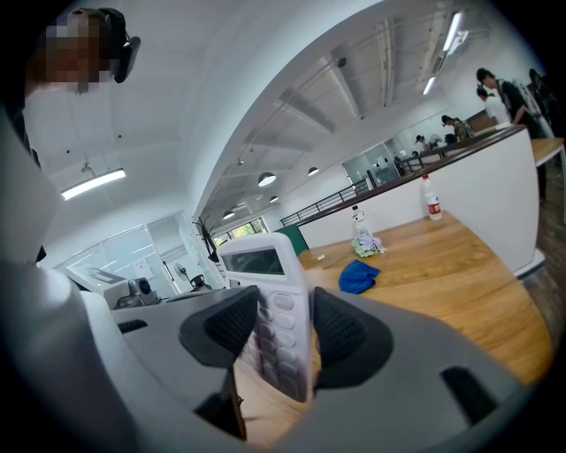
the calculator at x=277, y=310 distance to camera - 9cm
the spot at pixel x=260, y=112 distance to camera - 111cm
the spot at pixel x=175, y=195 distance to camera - 279cm
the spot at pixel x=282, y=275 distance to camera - 9cm
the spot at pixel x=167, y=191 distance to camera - 264cm
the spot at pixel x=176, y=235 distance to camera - 376cm
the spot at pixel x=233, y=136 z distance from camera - 130cm
